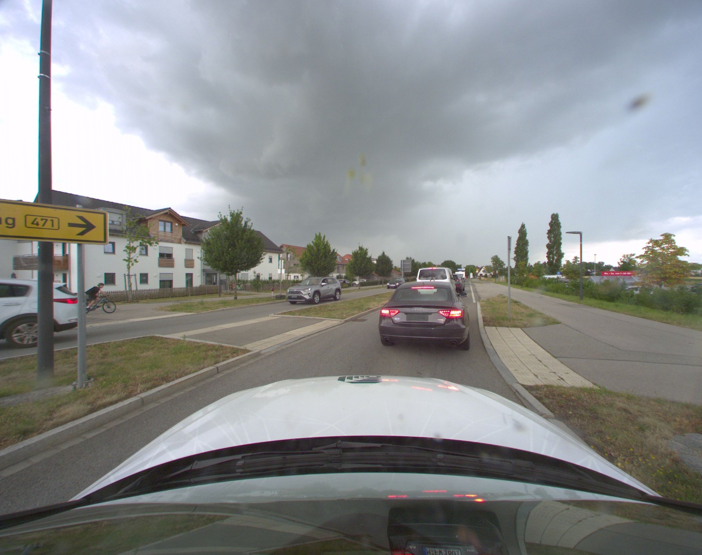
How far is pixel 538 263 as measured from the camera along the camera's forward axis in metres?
44.7

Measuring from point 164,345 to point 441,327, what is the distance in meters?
5.96

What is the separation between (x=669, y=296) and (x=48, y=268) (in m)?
43.0

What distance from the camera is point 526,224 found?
69294mm

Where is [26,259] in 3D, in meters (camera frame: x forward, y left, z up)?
(25.06, 31.45, 1.55)

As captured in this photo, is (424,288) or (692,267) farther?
(692,267)

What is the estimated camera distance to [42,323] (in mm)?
6270

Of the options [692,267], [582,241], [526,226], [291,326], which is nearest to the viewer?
[291,326]

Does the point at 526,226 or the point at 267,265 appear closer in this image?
the point at 267,265

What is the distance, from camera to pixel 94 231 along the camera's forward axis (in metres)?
3.57

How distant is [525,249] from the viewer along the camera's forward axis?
68.3 meters

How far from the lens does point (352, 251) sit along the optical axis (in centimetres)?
4234

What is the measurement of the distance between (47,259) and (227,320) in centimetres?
2442

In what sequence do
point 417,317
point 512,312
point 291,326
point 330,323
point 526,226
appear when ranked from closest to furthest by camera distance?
point 417,317 → point 291,326 → point 330,323 → point 512,312 → point 526,226

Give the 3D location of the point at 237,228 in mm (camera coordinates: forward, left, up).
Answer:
(20379, 9148, 3656)

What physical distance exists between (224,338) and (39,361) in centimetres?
308

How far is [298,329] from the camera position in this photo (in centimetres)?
789

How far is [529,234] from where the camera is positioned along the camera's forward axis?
68.5 m

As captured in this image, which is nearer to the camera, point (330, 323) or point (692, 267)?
point (330, 323)

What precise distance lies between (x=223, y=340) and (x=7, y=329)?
182 inches

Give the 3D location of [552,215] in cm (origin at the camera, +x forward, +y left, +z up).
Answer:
(6678, -5011, 1516)

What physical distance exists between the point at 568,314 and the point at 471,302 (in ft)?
15.3

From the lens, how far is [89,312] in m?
7.07
